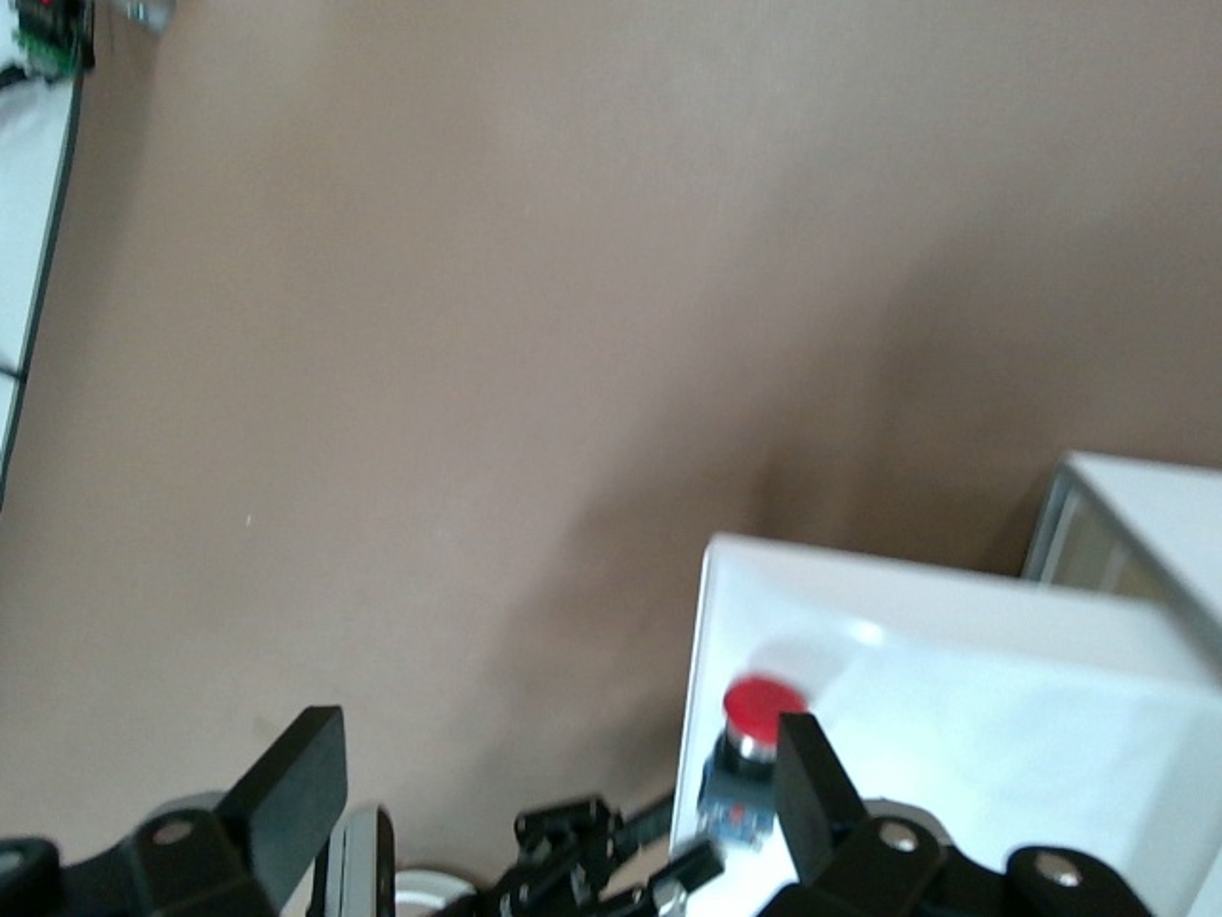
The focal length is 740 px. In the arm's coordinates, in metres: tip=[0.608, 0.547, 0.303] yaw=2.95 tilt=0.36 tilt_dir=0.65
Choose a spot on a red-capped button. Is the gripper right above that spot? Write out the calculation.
Red-capped button: at (757, 698)
Going straight down, the gripper lands at: (717, 373)
Error right in the image: about 0.040 m
Error up in the image: about -0.105 m
Image right, in the arm's axes = (cos(yaw), sin(yaw)) = (cos(2.95), sin(2.95)) = (-0.982, 0.190)
Image up, in the arm's axes = (-sin(yaw), cos(yaw)) = (-0.190, -0.982)
Move = error right * image right + error up * image up = 0.040 * (-0.982, 0.190) + (-0.105) * (-0.190, -0.982) = (-0.019, 0.111) m
Goal = tip + move = (0.608, 0.547) + (-0.019, 0.111) = (0.589, 0.658) m
Length of the move = sqrt((-0.019)^2 + 0.111^2) = 0.113 m
Lined up (within 0.02 m)? 0.113 >= 0.02, so no
